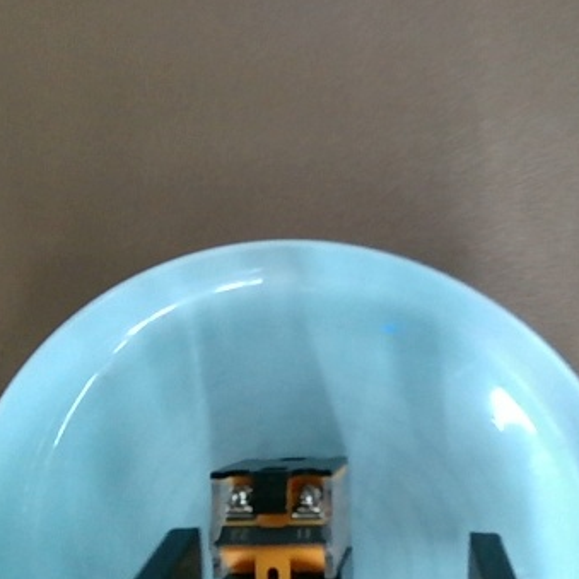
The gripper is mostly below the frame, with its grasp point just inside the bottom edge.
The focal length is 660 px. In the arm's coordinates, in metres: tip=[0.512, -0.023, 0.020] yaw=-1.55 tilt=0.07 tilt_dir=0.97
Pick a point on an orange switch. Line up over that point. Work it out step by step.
Orange switch: at (282, 561)
Spot straight below the gripper: (339, 564)
Gap right in the picture ≈ -0.011 m
Gap up in the picture ≈ 0.007 m
Picture right, in the arm's axes = (cos(yaw), sin(yaw)) = (cos(-1.55), sin(-1.55)) = (0.021, -1.000)
Picture up, in the arm's axes = (-sin(yaw), cos(yaw)) = (1.000, 0.021)
Move = gap right * picture right + gap up * picture up = -0.011 * (0.021, -1.000) + 0.007 * (1.000, 0.021) = (0.007, 0.011) m
New position = tip + move = (0.512, -0.023) + (0.007, 0.011) = (0.519, -0.012) m
Distance to move = sqrt(0.007^2 + 0.011^2) = 0.013 m
Lined up before the move (within 0.02 m)? 0.013 < 0.02, so yes
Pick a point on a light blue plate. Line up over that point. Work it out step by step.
Light blue plate: at (397, 407)
Spot straight below the gripper: (339, 564)
Gap right in the picture ≈ 0.015 m
Gap up in the picture ≈ 0.037 m
Picture right, in the arm's axes = (cos(yaw), sin(yaw)) = (cos(-1.55), sin(-1.55)) = (0.021, -1.000)
Picture up, in the arm's axes = (-sin(yaw), cos(yaw)) = (1.000, 0.021)
Move = gap right * picture right + gap up * picture up = 0.015 * (0.021, -1.000) + 0.037 * (1.000, 0.021) = (0.037, -0.014) m
New position = tip + move = (0.512, -0.023) + (0.037, -0.014) = (0.549, -0.037) m
Distance to move = sqrt(0.037^2 + (-0.014)^2) = 0.040 m
Lined up before the move (within 0.02 m)? 0.040 >= 0.02, so no
